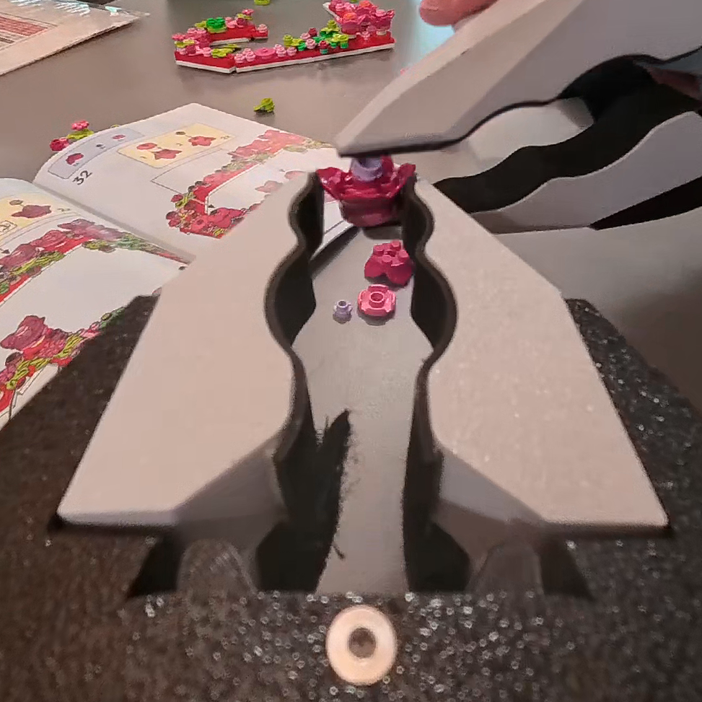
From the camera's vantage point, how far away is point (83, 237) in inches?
9.60

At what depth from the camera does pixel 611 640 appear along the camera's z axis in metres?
0.056

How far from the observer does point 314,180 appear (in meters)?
0.123

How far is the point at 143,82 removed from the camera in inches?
15.38

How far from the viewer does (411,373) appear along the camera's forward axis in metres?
0.217

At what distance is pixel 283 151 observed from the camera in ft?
1.052
